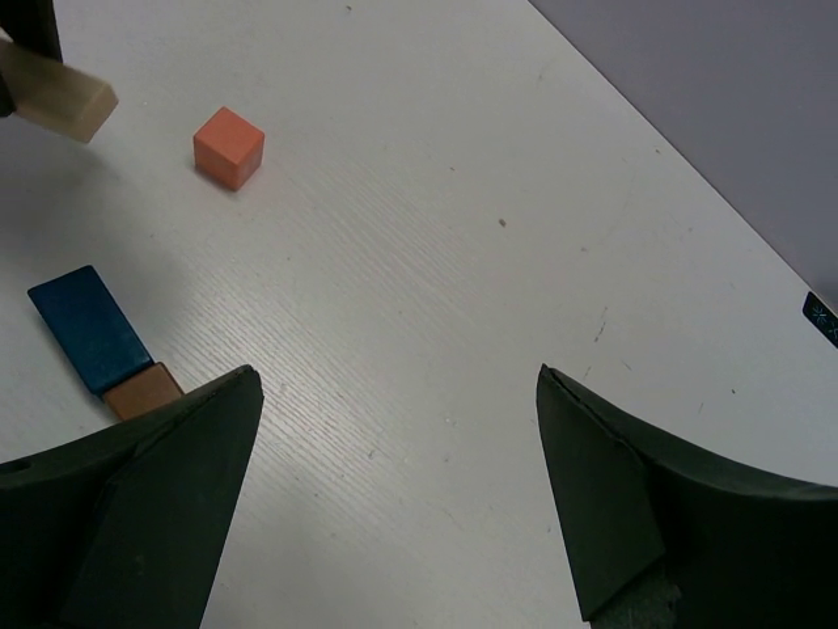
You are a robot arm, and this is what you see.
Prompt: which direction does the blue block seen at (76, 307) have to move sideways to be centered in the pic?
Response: Right.

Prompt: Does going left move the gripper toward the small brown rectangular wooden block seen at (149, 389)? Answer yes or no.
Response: Yes.

